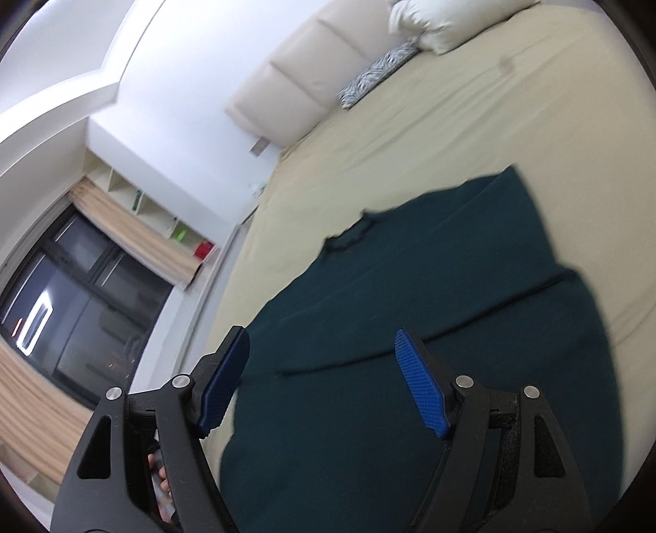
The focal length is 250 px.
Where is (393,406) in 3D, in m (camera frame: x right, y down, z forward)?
(0.054, 0.106, 0.173)

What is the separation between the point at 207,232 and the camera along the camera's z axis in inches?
91.17

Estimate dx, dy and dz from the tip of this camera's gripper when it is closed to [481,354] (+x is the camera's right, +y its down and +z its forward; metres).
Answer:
(0.111, 0.024, 0.022)

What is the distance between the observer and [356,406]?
200 millimetres

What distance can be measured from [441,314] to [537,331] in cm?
8.4

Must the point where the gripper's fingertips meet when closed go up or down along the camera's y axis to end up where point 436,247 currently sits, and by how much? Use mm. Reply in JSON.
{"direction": "up", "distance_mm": 59}

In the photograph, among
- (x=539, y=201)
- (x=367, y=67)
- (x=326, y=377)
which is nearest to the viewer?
(x=539, y=201)

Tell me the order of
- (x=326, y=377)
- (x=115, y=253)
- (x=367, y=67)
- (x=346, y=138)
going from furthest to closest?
1. (x=115, y=253)
2. (x=367, y=67)
3. (x=346, y=138)
4. (x=326, y=377)

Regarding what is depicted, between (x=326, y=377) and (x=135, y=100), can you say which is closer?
(x=326, y=377)

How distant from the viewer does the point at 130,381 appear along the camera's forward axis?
180.0 cm

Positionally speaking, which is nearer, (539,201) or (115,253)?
(539,201)

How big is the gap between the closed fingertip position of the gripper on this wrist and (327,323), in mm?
171

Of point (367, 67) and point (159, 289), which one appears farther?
point (159, 289)

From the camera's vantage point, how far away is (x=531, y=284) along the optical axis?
0.470ft

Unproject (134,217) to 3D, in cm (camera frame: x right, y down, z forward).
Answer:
(-219.0, -59.8, 233.1)

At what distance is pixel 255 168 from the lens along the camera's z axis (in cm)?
216.0

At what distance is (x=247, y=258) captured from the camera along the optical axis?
802 mm

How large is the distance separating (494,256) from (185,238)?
2.888 metres

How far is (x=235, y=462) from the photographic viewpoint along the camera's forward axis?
0.253 meters

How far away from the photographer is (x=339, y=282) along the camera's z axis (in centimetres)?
33.5

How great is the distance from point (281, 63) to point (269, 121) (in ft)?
1.566

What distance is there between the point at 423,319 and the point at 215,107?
2.399 metres

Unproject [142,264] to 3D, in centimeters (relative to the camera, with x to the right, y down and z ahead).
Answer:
(-213.1, -5.9, 246.5)

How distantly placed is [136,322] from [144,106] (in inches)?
88.85

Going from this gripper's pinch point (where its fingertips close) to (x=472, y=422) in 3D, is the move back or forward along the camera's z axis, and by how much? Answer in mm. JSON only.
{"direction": "back", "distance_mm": 76}

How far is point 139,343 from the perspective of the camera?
2.059 m

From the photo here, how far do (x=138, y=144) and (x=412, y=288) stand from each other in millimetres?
2762
